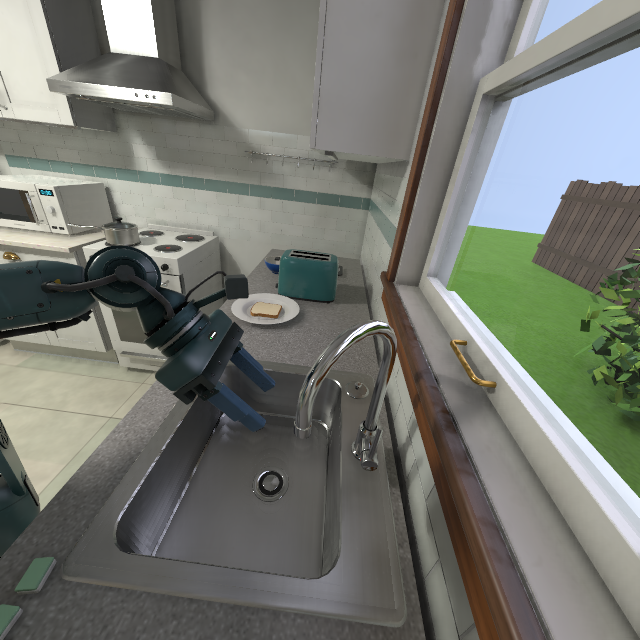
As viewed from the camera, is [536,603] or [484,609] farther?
[484,609]

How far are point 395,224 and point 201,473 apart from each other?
0.97m

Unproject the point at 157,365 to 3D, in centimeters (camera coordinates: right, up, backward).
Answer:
(-114.9, -32.2, -196.5)

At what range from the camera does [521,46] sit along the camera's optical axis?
1.879 feet

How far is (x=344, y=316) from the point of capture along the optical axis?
3.860 feet

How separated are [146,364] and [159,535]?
1.65 m

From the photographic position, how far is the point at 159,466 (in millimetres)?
567

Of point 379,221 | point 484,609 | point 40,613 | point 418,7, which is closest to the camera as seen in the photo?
point 484,609

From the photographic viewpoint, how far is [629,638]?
0.22 metres

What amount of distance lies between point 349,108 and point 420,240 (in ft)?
1.53

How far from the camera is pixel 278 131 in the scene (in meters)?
1.74

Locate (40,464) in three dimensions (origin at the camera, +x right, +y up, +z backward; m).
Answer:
(-1.407, -0.727, -1.399)

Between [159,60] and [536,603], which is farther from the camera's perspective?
[159,60]

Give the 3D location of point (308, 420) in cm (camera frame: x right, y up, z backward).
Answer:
(-1.6, -13.8, -38.3)

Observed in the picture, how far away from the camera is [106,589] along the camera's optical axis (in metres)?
0.39

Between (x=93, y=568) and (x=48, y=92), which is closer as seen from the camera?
(x=93, y=568)

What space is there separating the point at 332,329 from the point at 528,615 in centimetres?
87.6

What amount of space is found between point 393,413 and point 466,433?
0.34 meters

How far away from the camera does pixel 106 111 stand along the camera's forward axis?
5.600 ft

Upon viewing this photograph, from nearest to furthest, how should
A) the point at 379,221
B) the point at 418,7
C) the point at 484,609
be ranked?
1. the point at 484,609
2. the point at 418,7
3. the point at 379,221

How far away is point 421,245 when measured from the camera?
824mm

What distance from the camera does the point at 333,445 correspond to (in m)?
0.74

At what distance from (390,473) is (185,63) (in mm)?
2283
